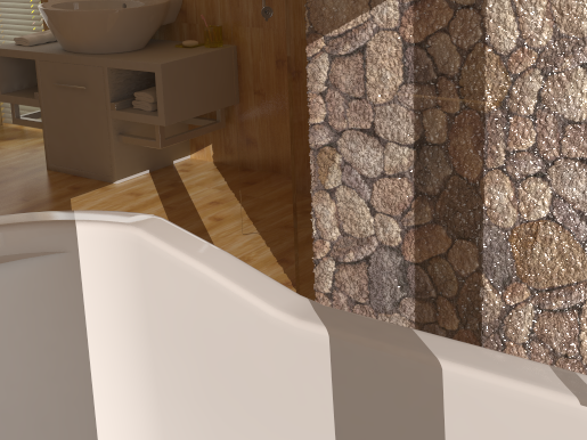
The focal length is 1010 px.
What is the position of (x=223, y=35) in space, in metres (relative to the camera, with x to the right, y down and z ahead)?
(-0.32, -0.83, 4.54)

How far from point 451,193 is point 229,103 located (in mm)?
2098

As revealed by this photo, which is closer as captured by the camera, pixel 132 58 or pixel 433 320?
pixel 433 320

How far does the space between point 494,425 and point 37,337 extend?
0.88 meters

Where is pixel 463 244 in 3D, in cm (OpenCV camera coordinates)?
(43, 6, 264)

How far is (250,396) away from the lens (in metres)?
1.75

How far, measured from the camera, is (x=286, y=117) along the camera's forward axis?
11.9ft

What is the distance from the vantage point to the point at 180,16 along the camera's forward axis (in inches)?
183

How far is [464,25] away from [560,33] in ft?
0.78

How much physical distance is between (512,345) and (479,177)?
45cm

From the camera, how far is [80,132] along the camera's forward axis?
14.9 feet

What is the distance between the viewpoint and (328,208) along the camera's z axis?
286 cm

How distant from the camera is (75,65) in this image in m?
4.45

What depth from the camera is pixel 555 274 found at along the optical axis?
2506 millimetres

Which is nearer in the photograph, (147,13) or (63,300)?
(63,300)

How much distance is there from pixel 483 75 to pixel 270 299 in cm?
103

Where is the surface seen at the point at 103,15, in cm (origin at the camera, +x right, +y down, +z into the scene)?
(-82, -89, 430)

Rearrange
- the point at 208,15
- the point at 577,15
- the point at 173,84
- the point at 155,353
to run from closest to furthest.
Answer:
the point at 155,353, the point at 577,15, the point at 173,84, the point at 208,15

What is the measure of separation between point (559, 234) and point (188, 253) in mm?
1072

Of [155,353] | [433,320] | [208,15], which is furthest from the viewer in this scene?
[208,15]

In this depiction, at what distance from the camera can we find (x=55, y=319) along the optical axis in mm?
1901

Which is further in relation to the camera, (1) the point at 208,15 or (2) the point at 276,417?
(1) the point at 208,15

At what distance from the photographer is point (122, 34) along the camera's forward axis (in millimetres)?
4382
